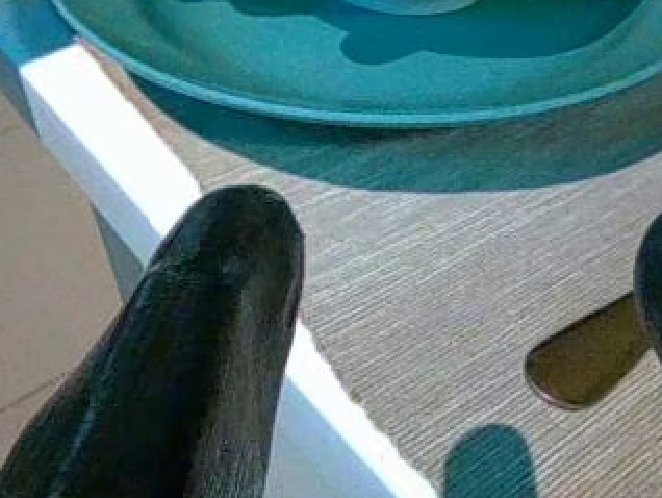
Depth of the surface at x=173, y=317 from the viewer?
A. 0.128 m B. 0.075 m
B. 0.075 m
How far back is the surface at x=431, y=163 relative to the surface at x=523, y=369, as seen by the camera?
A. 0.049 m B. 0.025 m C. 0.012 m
A. 0.049 m
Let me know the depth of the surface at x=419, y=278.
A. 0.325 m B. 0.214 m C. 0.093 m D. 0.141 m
B. 0.214 m
